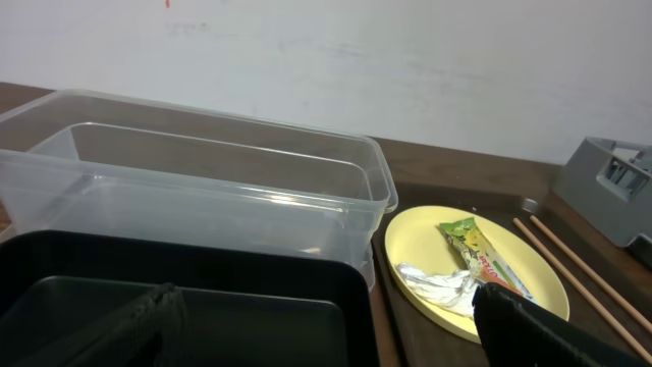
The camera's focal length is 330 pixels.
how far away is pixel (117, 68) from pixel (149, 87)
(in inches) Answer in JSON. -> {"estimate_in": 2.1}
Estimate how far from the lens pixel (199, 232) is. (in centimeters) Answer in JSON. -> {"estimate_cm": 26.9}
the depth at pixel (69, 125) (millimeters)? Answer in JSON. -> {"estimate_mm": 318}
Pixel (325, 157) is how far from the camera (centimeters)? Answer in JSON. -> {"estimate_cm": 36.6}
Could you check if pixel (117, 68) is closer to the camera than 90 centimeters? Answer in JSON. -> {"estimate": true}
